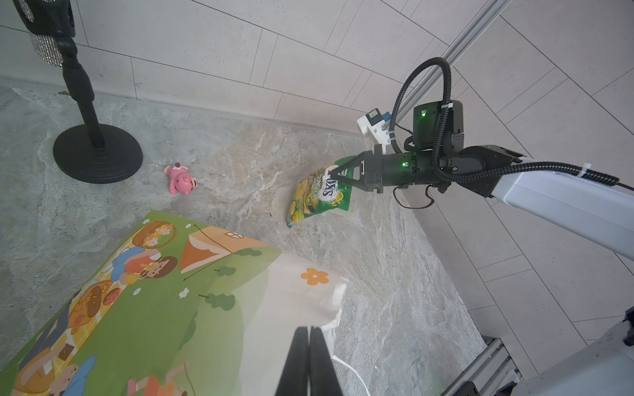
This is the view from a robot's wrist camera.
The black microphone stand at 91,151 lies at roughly 36.6 centimetres from the camera.
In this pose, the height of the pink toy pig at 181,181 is 2.9 centimetres.
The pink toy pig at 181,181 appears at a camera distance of 40.4 centimetres.
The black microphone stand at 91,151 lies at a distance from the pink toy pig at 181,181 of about 13.8 centimetres.
